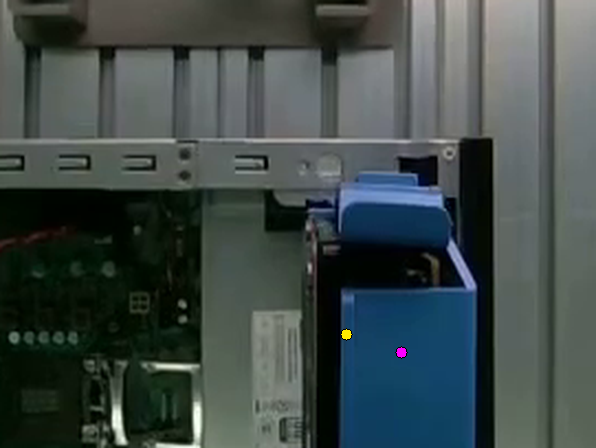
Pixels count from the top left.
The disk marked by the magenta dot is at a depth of 12.9cm.
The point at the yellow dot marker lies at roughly 12.9cm from the camera.
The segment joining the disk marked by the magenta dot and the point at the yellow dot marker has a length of 0.8cm.
